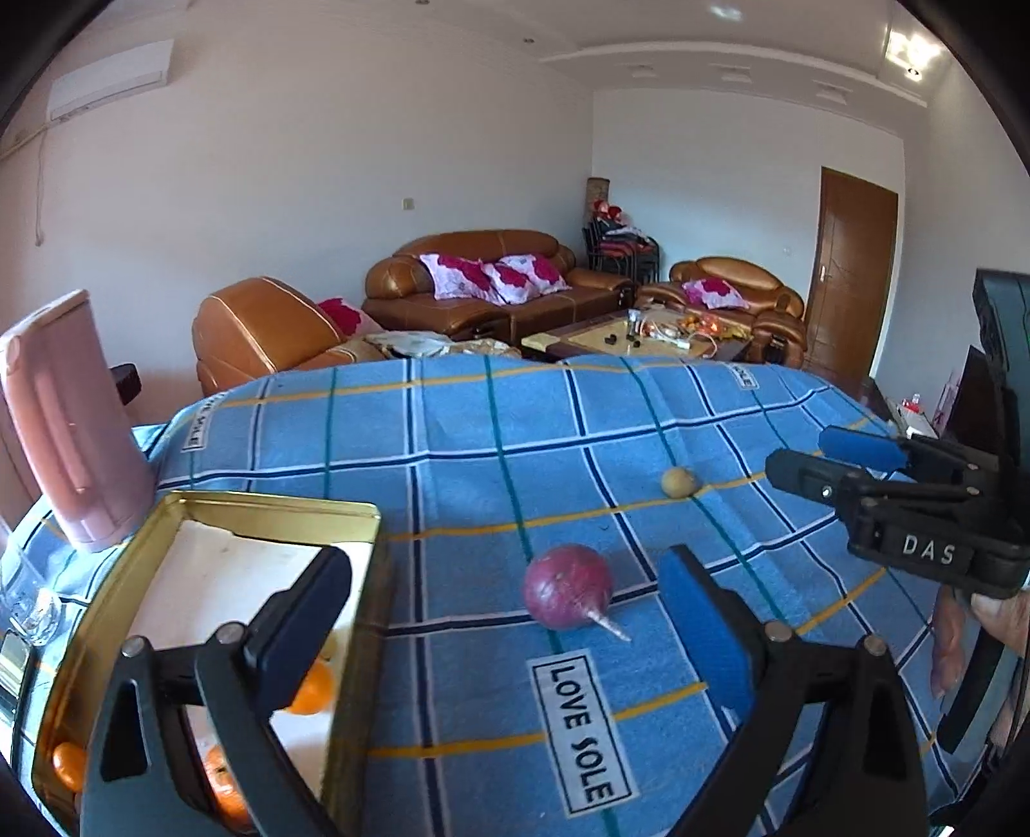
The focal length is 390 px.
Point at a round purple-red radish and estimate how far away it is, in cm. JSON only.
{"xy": [566, 585], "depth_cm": 19.7}
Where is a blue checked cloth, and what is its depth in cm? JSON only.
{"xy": [488, 463], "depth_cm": 33.8}
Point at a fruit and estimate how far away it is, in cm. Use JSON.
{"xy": [316, 690], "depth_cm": 15.2}
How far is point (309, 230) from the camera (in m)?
1.996
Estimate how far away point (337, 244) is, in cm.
218.1
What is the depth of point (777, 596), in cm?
21.5
